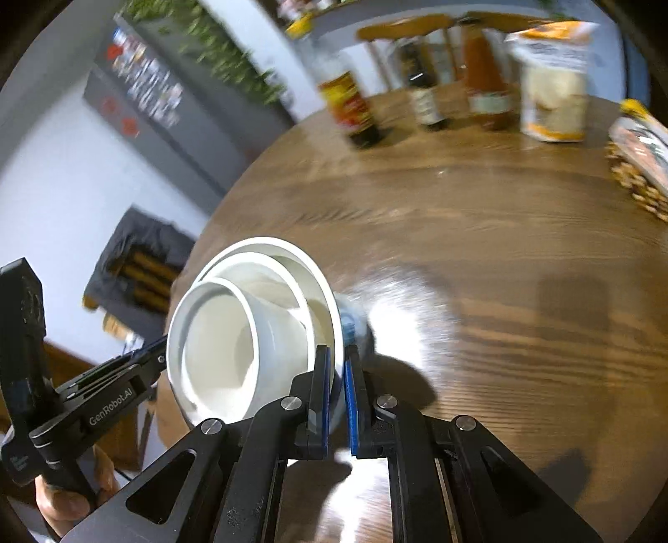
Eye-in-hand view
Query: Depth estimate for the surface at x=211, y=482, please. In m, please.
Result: 0.049
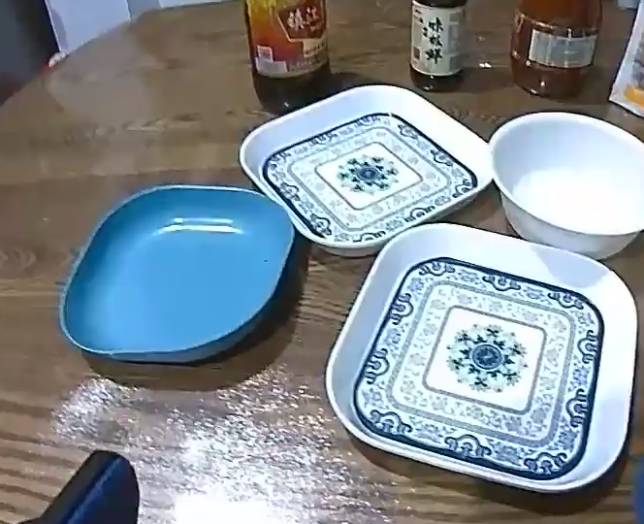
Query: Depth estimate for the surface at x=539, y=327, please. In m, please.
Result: 0.307
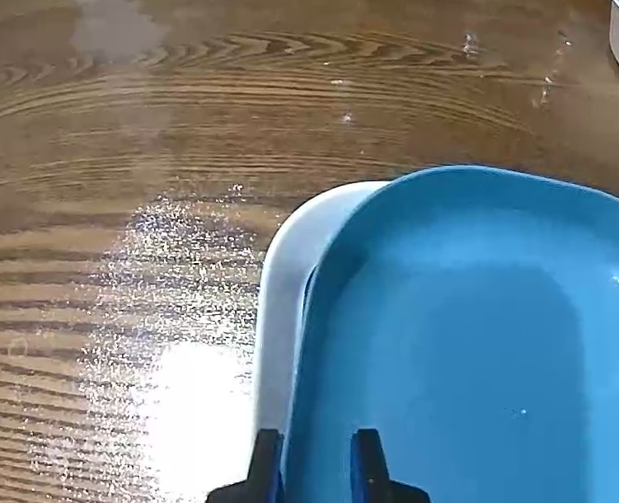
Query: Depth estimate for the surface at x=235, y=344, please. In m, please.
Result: 0.166
